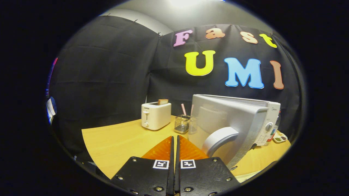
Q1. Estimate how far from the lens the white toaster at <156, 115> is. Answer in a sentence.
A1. In camera coordinates, the white toaster at <156, 115> has a depth of 18.6 in.

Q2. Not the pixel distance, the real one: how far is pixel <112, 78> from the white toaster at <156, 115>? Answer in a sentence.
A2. Between pixel <112, 78> and the white toaster at <156, 115>, the distance is 24.6 in.

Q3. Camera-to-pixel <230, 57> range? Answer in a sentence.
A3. In camera coordinates, pixel <230, 57> has a depth of 22.7 in.

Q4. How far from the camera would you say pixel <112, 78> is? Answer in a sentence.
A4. Pixel <112, 78> sits 25.8 in from the camera.

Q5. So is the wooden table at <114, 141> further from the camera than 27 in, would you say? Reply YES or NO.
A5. NO

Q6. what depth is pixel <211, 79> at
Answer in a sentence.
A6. Pixel <211, 79> lies at roughly 27.2 in from the camera.

